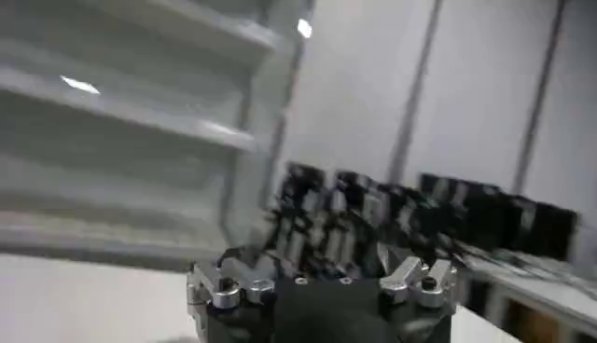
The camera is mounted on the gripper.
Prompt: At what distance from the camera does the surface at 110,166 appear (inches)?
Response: About 44.9 in

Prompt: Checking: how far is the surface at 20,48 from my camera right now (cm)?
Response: About 102.4 cm

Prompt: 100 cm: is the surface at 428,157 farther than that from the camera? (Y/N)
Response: Y

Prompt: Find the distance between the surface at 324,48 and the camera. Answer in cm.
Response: About 169.9 cm

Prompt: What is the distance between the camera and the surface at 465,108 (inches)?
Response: About 86.8 in

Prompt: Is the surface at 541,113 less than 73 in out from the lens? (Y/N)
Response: N

